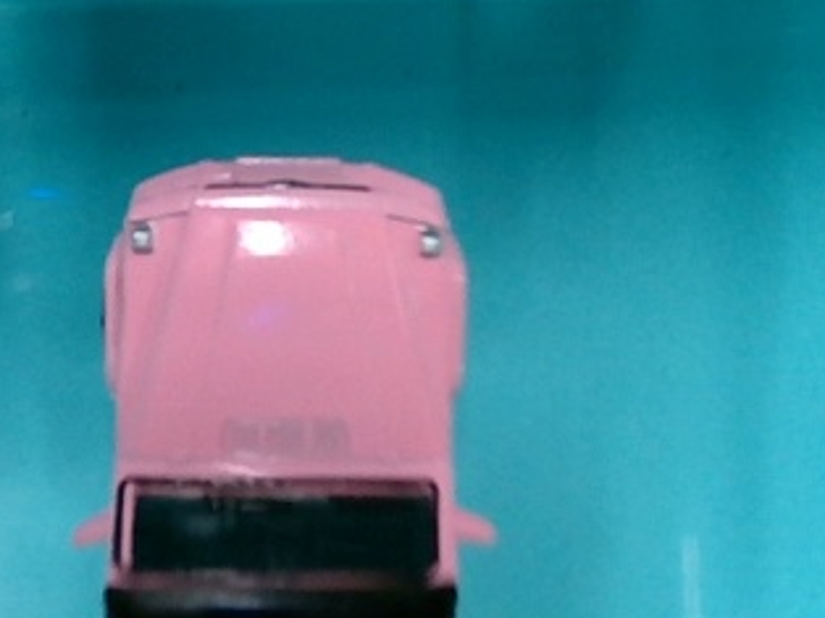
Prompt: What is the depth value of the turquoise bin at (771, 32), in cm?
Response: 21.6 cm

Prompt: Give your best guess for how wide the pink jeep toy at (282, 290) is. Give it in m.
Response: 0.047 m

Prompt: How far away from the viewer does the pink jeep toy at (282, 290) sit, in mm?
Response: 134 mm

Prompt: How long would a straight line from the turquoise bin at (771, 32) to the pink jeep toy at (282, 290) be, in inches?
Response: 5.5 in

